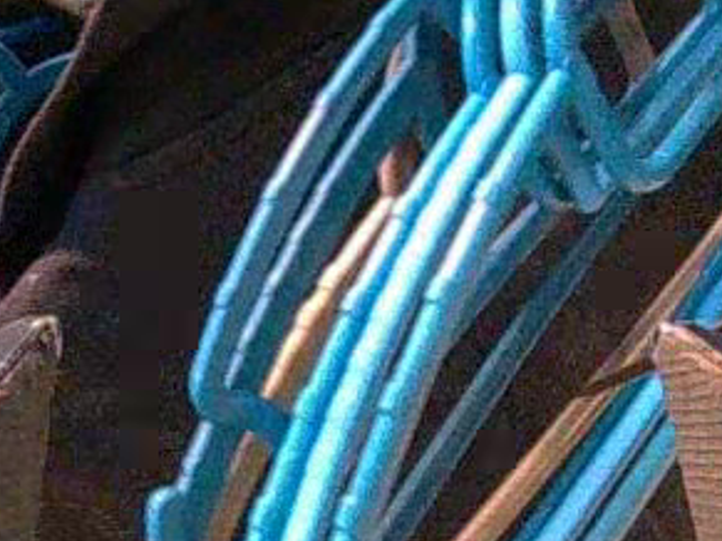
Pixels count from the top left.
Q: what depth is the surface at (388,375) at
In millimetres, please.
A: 142 mm
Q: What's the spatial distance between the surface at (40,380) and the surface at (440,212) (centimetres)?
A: 6.6 cm
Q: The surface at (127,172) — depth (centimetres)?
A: 22.2 cm
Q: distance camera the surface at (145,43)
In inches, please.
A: 8.6 in
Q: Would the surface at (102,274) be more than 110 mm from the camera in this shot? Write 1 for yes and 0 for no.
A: 1
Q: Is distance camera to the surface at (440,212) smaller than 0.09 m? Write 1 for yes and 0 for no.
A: 0
